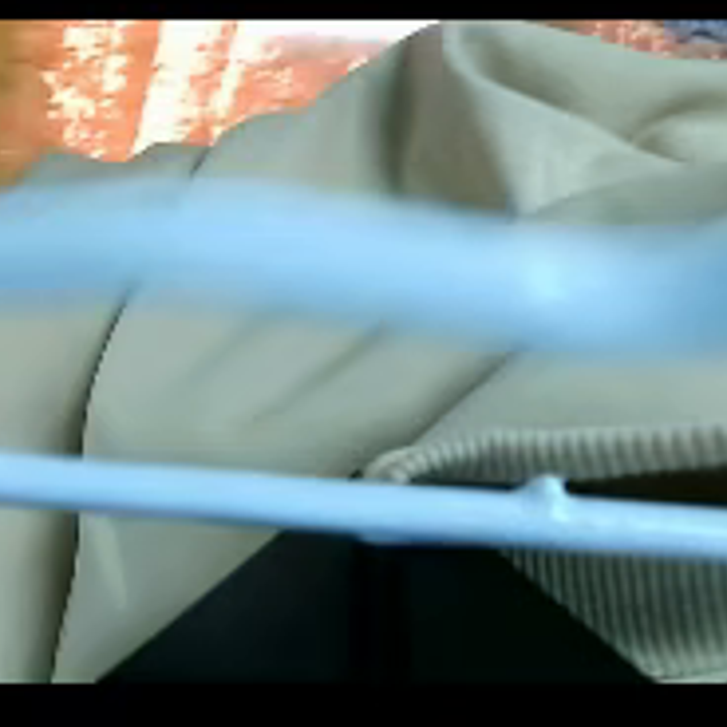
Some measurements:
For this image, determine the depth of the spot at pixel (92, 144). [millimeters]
361 millimeters
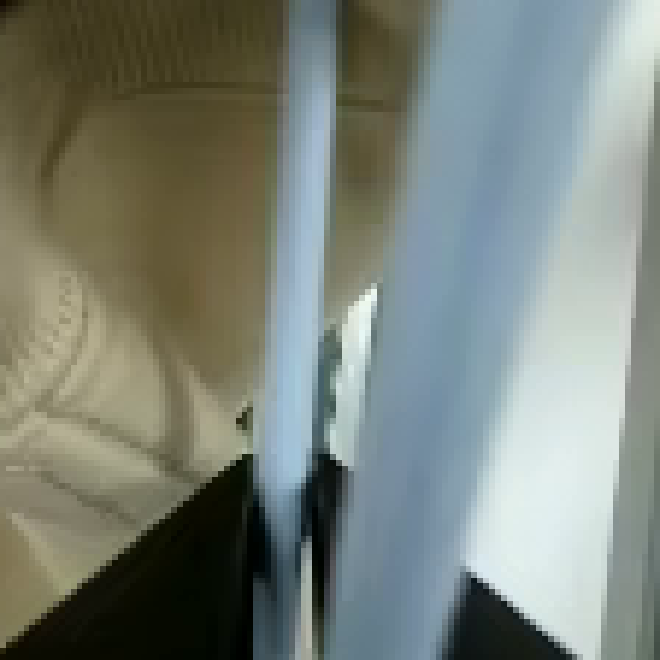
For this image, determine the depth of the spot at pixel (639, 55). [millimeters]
387 millimeters
